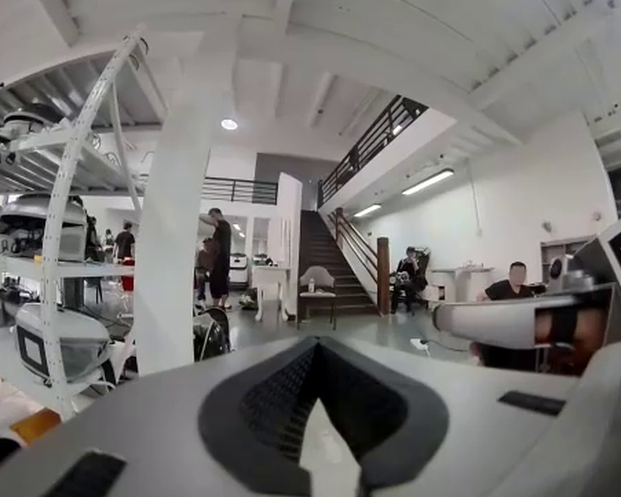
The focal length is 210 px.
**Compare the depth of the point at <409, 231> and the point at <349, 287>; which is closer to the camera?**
The point at <349, 287>.

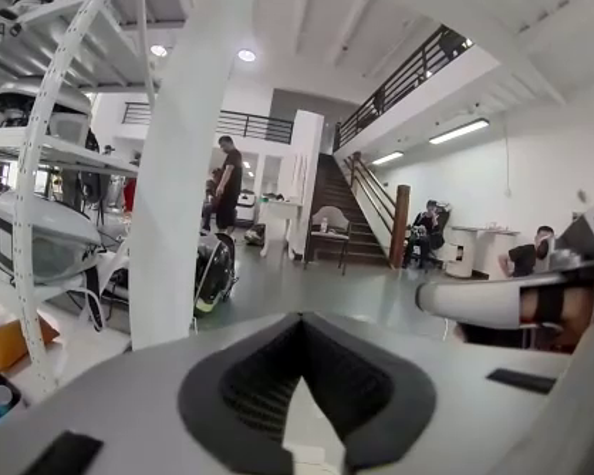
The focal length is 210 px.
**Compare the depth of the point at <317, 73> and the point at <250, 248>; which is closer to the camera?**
The point at <250, 248>.

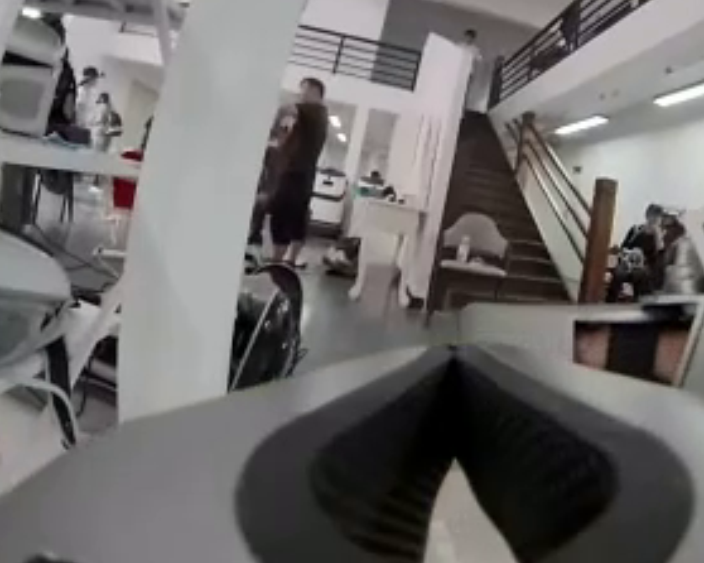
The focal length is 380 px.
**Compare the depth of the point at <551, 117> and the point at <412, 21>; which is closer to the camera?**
The point at <551, 117>.

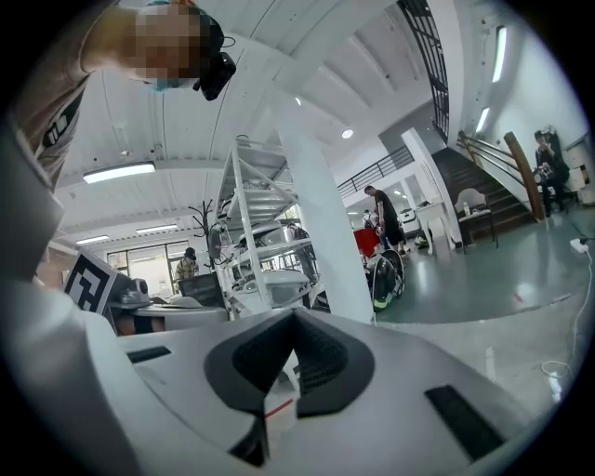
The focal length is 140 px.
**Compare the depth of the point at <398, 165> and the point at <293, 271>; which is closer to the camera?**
The point at <293, 271>.

